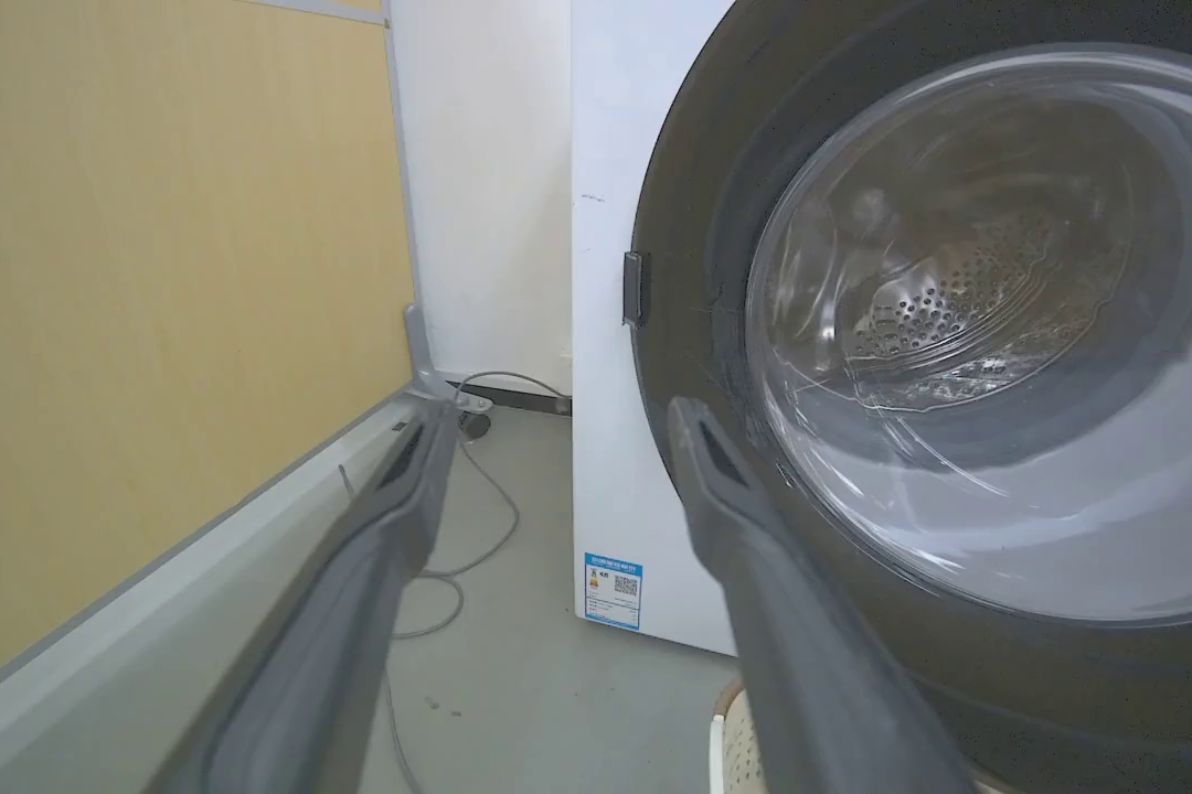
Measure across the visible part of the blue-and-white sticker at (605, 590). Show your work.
Actual size ≈ 6.7 cm
Edge pixels: (585, 589), (640, 593)
Size in the image = √((640 - 585)² + (593 - 589)²) = 55 px
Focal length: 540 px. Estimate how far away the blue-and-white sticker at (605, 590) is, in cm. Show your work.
Depth = focal length × actual size / size in the image = 540 × 6.7 / 55 = 65.8 cm
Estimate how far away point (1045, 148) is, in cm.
35.6
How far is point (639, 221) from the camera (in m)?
0.419
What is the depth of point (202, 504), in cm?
77.6
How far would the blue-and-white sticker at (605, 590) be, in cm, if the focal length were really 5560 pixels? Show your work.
Depth = focal length × actual size / size in the image = 5560 × 6.7 / 55 = 677.3 cm
